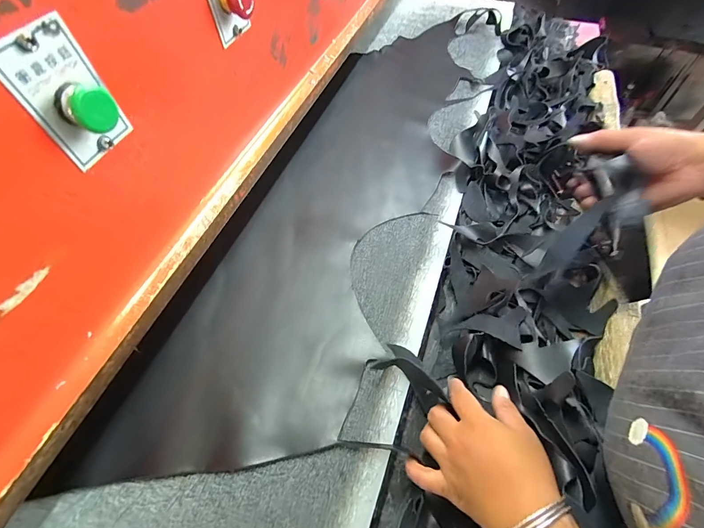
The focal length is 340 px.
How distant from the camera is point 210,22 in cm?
36.1

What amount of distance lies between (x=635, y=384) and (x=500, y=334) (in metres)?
0.17

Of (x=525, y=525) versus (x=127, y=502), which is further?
(x=127, y=502)

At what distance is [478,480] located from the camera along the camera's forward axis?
26.8 centimetres

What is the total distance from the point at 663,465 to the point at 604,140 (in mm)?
325

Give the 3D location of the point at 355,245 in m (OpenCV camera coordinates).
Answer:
(0.006, -0.025, 0.473)

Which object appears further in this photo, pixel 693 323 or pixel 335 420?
pixel 335 420

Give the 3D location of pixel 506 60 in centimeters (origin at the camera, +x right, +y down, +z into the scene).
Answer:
(33.6, -43.9, 72.7)

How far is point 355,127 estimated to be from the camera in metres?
0.61

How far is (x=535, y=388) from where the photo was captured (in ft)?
1.15

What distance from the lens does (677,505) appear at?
17.1cm

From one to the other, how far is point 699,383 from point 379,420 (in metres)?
0.26

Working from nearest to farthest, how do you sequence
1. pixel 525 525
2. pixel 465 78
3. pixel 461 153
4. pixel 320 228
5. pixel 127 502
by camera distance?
pixel 525 525 < pixel 127 502 < pixel 320 228 < pixel 461 153 < pixel 465 78

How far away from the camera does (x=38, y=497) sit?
1.052 ft

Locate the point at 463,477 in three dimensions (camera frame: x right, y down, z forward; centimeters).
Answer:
(9.5, 18.1, 27.9)

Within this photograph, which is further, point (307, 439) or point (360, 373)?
point (360, 373)

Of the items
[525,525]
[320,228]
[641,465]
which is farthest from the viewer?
[320,228]

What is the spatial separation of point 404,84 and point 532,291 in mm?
488

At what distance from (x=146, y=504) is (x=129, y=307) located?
0.18 metres

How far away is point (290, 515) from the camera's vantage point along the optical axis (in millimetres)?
307

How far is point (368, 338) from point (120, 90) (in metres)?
0.33

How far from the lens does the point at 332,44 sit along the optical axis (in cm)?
64.5

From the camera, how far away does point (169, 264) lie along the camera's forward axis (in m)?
0.38
